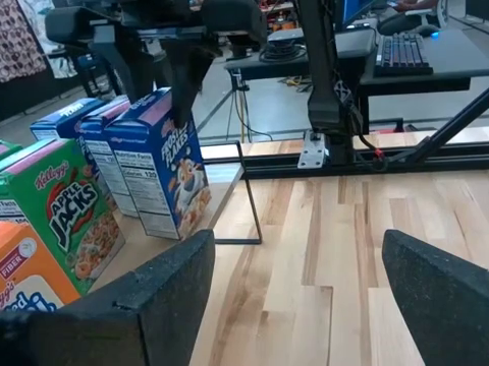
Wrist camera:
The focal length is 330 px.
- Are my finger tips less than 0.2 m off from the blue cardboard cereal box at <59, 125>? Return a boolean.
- False
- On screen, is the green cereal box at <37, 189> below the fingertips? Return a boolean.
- False.
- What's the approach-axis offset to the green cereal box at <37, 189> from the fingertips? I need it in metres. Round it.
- To be level with the green cereal box at <37, 189>, the gripper must still advance 0.14 m.
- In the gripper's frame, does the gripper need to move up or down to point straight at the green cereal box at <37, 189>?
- For pointing at the green cereal box at <37, 189>, the required vertical shift in the end effector's frame is down.
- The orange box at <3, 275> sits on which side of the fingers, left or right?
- With the gripper as reference, the orange box at <3, 275> sits to the left.
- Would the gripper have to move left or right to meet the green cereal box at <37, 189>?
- With respect to the fingers, the green cereal box at <37, 189> is located on the left.
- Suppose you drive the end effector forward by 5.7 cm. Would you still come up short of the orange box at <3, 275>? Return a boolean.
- False
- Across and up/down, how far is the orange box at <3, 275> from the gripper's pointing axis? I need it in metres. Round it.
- In the gripper frame, pointing the fingers straight at the orange box at <3, 275> calls for a shift of 0.14 m left and 0.04 m down.
